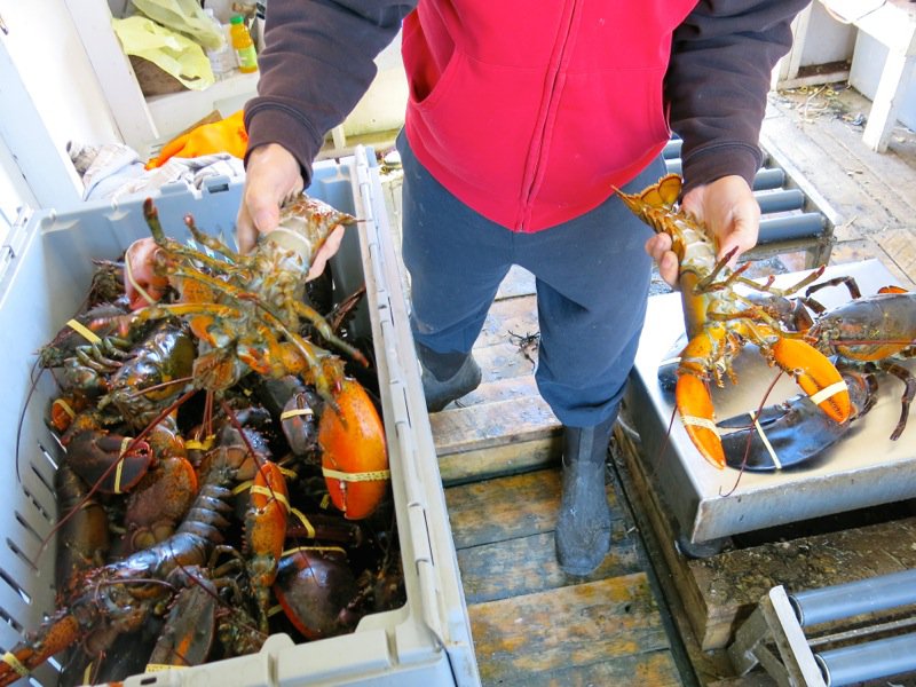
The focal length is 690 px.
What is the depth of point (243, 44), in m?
3.051
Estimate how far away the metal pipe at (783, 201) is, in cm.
222.1
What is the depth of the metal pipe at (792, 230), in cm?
207.6
